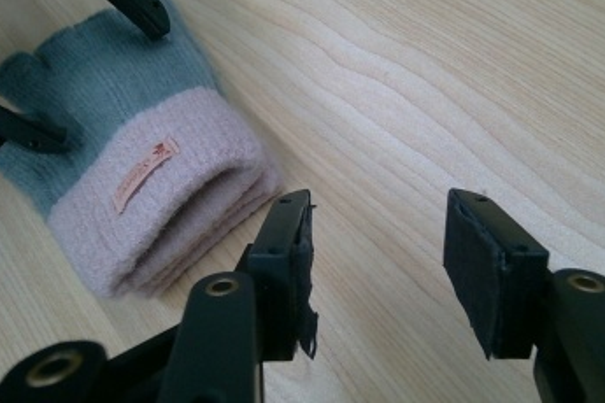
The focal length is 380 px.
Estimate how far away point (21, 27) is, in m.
0.230
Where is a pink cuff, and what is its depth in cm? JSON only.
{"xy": [132, 249], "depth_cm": 13.1}
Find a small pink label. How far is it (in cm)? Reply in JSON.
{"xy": [165, 149], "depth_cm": 14.2}
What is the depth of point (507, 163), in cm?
16.6
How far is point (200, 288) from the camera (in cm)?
6.6
